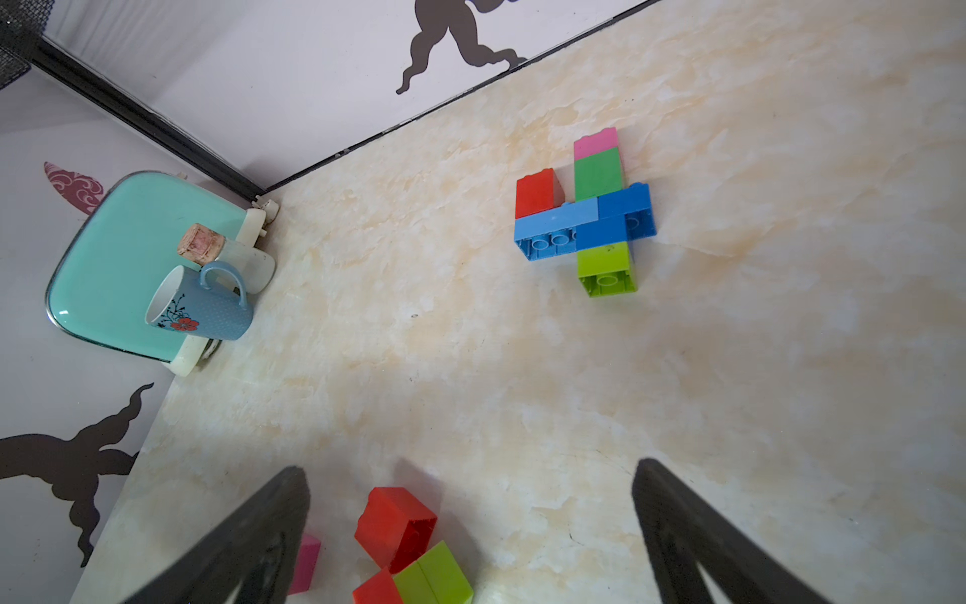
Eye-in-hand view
Q1. Does the distance from the fingertips to the pink lego brick @ x=601, y=141, in a straight line, come to more than 50 centimetres? Answer yes or no.
A1. No.

Q2. Taking the green brick @ x=605, y=265 as the starting point, is the pink lego brick @ x=601, y=141 up or down in the frame?
A2. Up.

Q3. Would moving right or moving left take the gripper toward the green brick @ x=605, y=265?
A3. Right.

Q4. If the gripper travels 26 centimetres the way it's pointing, do its fingertips stop short of the point level with the green brick @ x=605, y=265? Answer yes or no.
A4. No.

